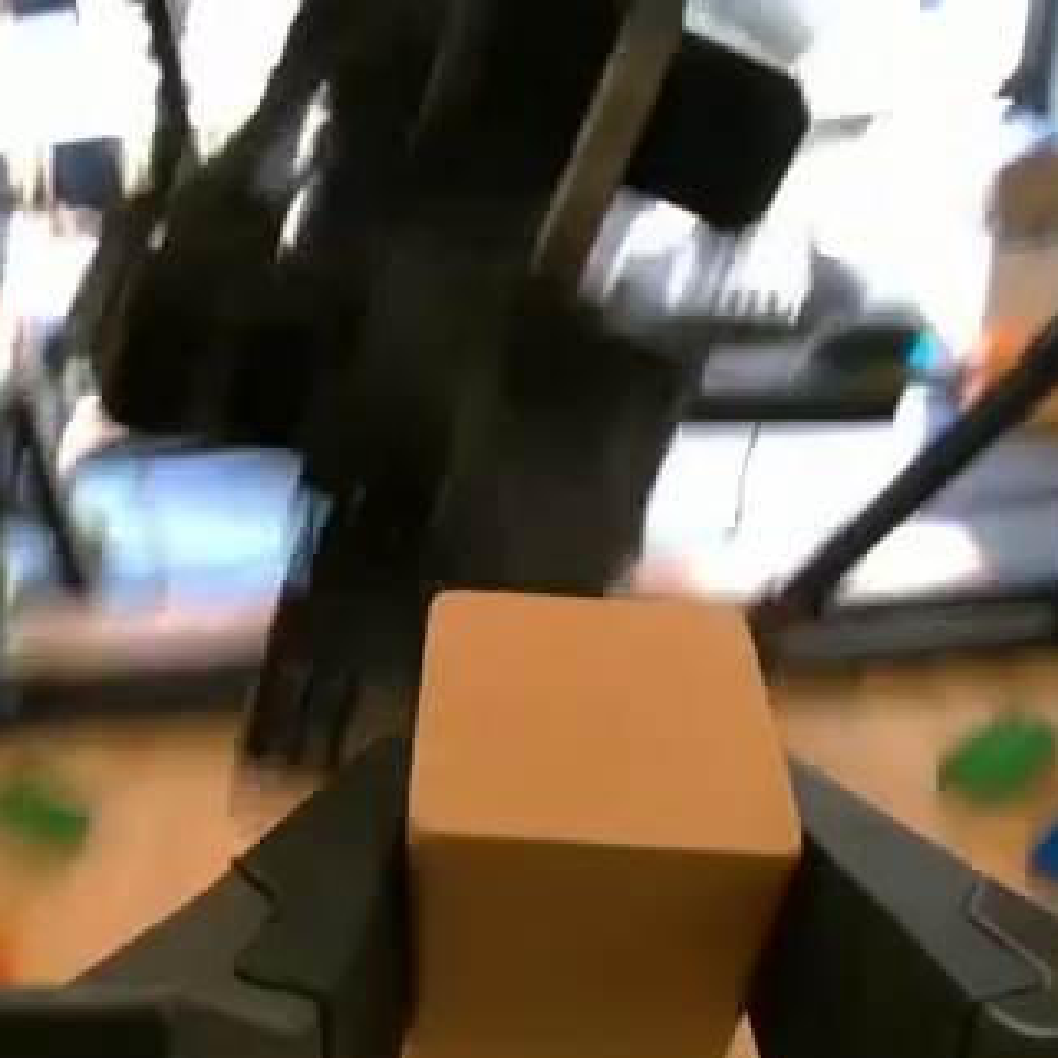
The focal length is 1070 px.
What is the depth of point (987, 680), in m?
0.697
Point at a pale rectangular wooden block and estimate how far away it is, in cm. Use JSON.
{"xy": [598, 819], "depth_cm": 8.2}
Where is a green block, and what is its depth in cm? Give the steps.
Position in the image: (1003, 759)
Edges: (951, 790), (1056, 729)
Size in the image = √((1056 − 951)² + (790 − 729)²) = 121 px
True size ≈ 7.2 cm
Distance = focal length × true size / size in the image = 1070 × 7.2 / 121 = 63.7 cm
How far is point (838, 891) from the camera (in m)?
0.075
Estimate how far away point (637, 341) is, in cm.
20.5
